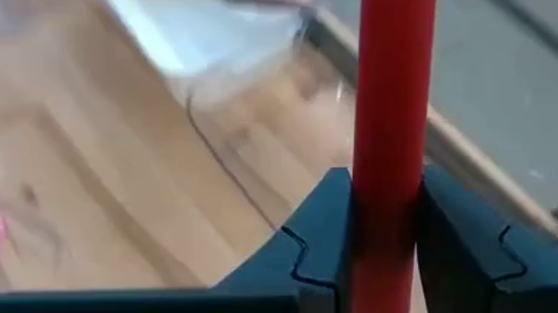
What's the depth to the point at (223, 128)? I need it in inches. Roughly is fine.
17 inches

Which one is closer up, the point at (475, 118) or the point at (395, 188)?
the point at (395, 188)

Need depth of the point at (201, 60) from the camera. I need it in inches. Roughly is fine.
18 inches

